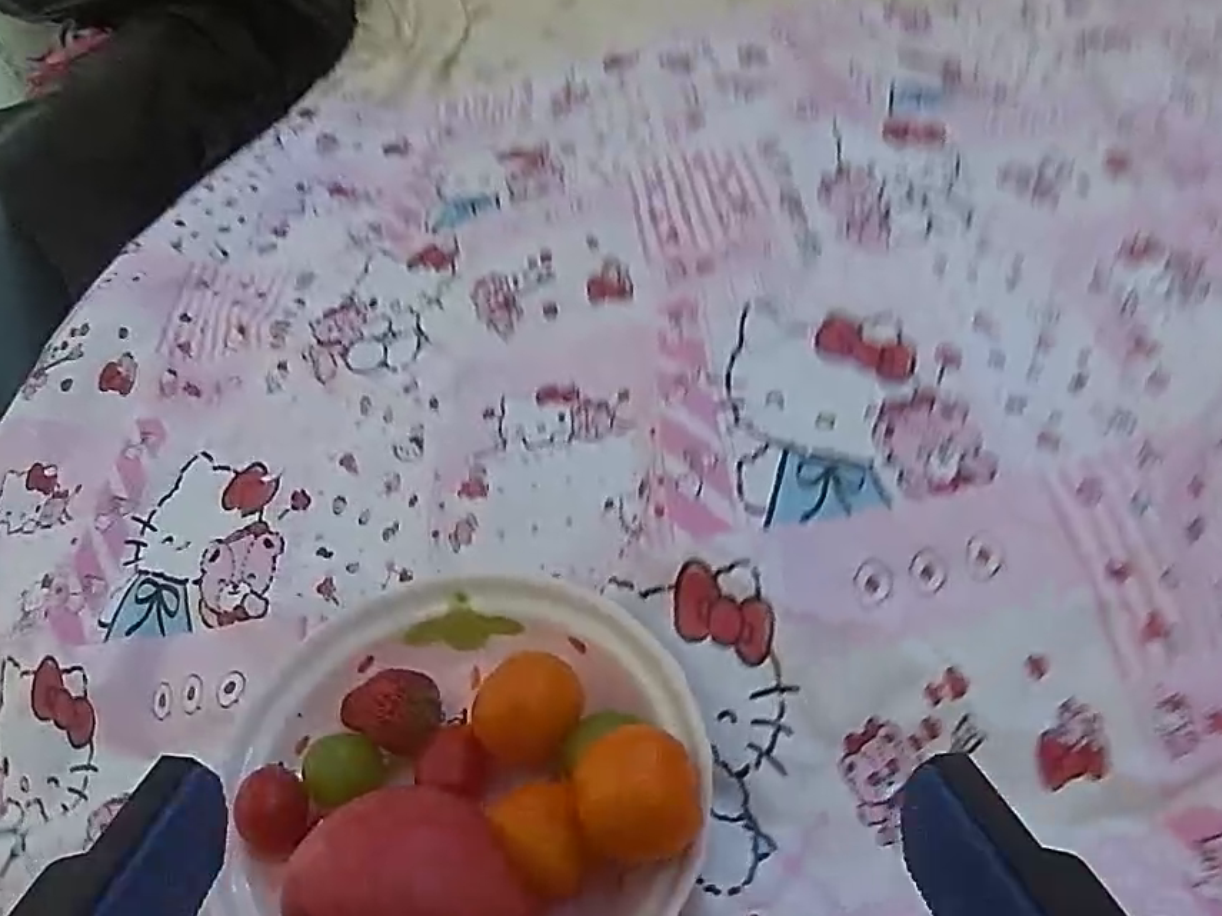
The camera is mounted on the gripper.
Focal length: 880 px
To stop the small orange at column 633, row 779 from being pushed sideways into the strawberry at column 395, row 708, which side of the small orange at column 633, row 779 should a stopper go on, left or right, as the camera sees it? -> left
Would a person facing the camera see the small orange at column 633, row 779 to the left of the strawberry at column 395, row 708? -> yes
